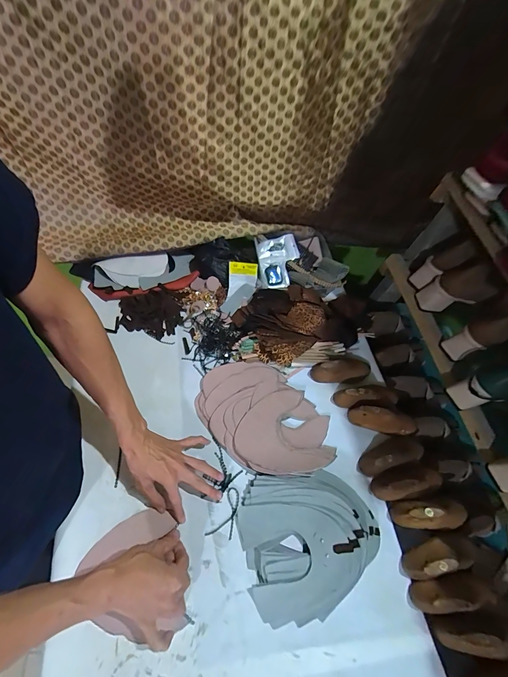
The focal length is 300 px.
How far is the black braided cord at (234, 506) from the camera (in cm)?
52.2
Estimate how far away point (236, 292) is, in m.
0.730
